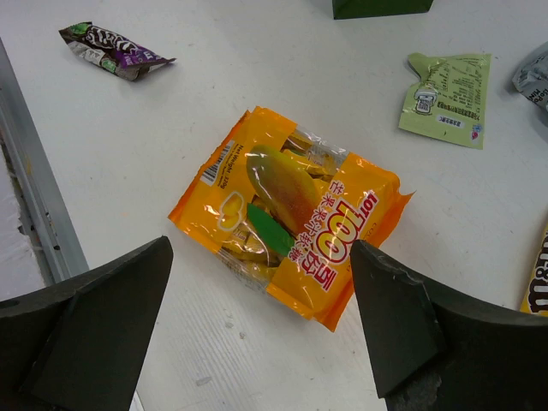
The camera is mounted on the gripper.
Prompt: Range to the purple bar at pixel (x=111, y=47), in centimetres?
Response: 37.7 centimetres.

Prompt: Range to the spot at pixel (x=439, y=373), in centimetres?
Response: 7.2 centimetres.

Prompt: Range to the light-green wrapper at pixel (x=445, y=86), in centimetres?
Response: 33.8 centimetres.

